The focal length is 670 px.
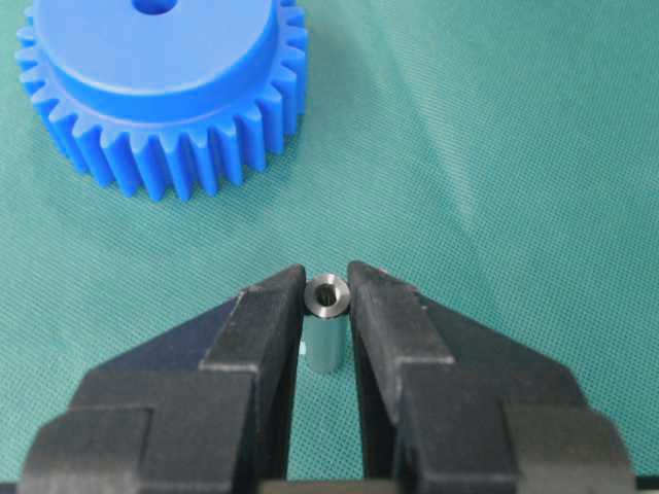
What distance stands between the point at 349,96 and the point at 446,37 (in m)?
0.046

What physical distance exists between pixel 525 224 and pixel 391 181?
4.4 centimetres

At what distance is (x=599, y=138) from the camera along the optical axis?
22.7cm

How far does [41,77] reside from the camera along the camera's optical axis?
7.71 inches

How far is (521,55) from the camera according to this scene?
0.243 m

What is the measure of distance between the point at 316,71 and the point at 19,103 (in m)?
0.103

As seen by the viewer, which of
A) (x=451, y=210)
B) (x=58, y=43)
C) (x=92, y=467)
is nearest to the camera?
(x=92, y=467)

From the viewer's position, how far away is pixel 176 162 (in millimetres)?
193

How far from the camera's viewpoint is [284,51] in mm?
203

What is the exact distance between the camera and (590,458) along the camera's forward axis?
73 mm

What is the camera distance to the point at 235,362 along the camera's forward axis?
0.093 metres

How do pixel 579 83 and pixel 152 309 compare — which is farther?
pixel 579 83

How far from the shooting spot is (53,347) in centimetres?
19.0

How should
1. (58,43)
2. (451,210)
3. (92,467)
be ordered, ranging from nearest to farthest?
(92,467)
(58,43)
(451,210)

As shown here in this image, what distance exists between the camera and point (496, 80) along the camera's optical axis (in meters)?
0.238

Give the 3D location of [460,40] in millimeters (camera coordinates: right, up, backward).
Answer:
(50, 80, -246)

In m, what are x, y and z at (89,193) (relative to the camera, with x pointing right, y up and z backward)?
(-0.075, 0.020, -0.214)

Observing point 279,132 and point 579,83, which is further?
point 579,83

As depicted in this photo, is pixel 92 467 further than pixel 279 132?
No

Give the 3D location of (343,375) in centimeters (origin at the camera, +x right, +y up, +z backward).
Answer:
(0.5, -3.3, -18.8)

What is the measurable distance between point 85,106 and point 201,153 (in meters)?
0.035

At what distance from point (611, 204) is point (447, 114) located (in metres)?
0.061

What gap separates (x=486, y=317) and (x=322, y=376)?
51mm
